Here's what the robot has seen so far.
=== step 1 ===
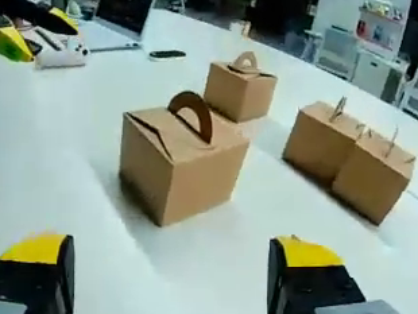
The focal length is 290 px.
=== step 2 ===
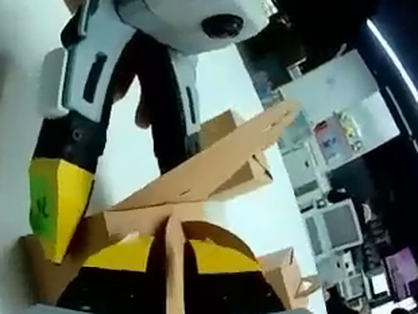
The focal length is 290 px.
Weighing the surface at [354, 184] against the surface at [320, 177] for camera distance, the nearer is the surface at [320, 177].
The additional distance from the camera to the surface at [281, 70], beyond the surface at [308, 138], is 69.5 inches.
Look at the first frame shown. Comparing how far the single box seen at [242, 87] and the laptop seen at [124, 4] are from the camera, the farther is the laptop.
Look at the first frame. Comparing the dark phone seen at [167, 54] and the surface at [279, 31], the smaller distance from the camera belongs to the dark phone seen at [167, 54].
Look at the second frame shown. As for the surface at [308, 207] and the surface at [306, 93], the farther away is the surface at [306, 93].
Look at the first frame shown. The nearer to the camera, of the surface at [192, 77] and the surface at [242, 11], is the surface at [192, 77].
